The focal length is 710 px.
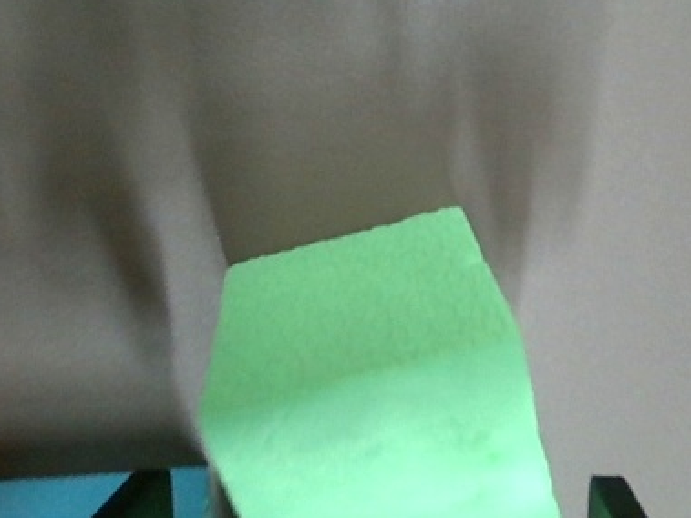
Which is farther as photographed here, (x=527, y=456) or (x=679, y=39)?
(x=679, y=39)

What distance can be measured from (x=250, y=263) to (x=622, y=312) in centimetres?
10.2

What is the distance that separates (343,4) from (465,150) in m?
0.04

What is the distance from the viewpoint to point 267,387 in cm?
12.4

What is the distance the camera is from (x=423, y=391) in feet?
0.39

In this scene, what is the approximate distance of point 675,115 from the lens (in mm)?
167

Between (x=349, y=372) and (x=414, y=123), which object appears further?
(x=414, y=123)

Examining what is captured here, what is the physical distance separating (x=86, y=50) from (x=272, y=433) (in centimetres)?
9.2

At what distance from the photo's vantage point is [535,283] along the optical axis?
185mm

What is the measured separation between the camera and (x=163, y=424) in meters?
0.20

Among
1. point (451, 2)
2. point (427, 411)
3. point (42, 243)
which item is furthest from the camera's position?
point (42, 243)

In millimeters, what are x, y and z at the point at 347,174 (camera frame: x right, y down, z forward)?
(1, -20, 170)

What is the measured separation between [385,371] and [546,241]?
0.262 feet

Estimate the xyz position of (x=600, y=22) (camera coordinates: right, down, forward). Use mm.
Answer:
(59, -55, 157)

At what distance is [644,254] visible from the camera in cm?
18.3

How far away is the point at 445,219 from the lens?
170 millimetres

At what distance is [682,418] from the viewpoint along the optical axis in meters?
0.21

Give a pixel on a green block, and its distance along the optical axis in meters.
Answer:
(376, 420), 0.122 meters
